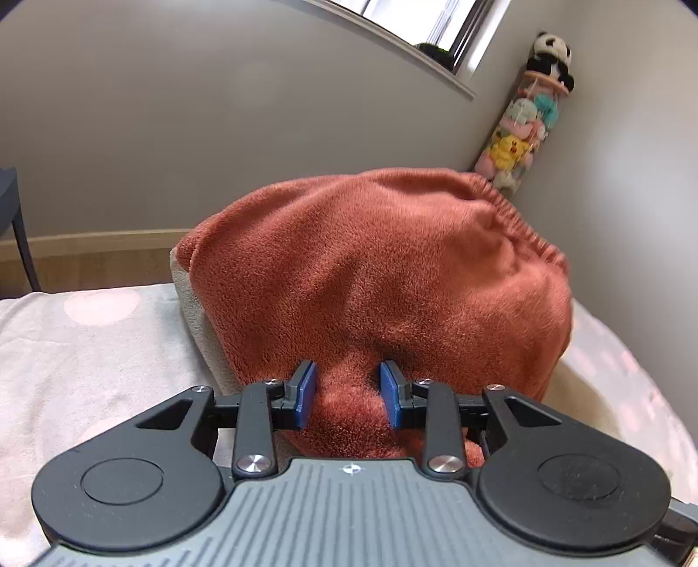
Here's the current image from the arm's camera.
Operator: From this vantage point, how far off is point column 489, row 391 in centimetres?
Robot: 9.2 cm
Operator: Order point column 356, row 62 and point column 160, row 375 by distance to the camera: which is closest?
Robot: point column 160, row 375
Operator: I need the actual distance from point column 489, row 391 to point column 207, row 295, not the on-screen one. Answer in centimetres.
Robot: 14.6 cm
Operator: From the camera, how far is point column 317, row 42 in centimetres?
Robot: 76.0 cm
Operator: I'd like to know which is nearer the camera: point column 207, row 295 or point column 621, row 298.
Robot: point column 207, row 295
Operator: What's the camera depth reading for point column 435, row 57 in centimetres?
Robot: 109.3 cm
